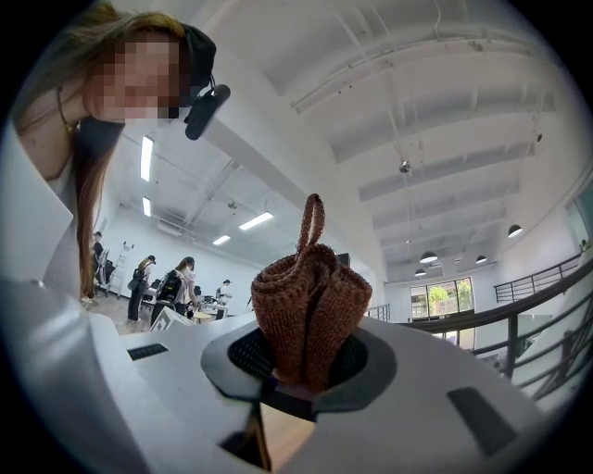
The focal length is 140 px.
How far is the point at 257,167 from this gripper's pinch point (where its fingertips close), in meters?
1.308

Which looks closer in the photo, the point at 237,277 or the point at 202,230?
the point at 202,230

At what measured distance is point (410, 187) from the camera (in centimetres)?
290.6

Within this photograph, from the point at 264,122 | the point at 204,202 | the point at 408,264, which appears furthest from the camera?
the point at 408,264

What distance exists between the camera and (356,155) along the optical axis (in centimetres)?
232.3

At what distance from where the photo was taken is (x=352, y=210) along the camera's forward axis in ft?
9.426

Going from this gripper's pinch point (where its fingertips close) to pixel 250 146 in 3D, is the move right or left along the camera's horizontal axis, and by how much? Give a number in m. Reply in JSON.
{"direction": "left", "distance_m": 0.388}

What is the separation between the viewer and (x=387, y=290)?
673.0 cm

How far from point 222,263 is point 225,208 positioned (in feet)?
11.118

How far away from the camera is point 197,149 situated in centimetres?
224.9

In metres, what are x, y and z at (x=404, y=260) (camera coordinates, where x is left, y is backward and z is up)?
(-5.611, -6.518, -1.141)

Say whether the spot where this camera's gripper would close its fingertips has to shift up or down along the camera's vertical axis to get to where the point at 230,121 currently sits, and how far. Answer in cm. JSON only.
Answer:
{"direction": "up", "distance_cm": 95.5}

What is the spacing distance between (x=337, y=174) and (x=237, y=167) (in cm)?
214.7

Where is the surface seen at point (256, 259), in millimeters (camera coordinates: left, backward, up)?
(2547, -7868, -1174)

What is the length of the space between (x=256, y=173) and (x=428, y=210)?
16.448 feet

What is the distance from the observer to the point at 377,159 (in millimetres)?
2583

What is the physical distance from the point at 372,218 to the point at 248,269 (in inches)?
260.75

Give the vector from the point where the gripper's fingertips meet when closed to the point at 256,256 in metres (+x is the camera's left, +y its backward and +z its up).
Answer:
(2.577, -7.884, -0.975)

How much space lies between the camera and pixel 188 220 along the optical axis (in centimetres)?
467.1

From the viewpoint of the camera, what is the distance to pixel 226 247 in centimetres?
682.3

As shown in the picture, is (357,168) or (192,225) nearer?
(357,168)

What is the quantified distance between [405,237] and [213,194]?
7.061m

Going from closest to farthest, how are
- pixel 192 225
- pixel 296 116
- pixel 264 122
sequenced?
pixel 264 122, pixel 296 116, pixel 192 225

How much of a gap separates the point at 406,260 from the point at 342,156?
6870 mm

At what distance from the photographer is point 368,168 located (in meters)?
2.818

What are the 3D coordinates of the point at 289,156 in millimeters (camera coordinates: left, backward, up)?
(113, -1355, 873)

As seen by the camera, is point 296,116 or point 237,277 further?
point 237,277
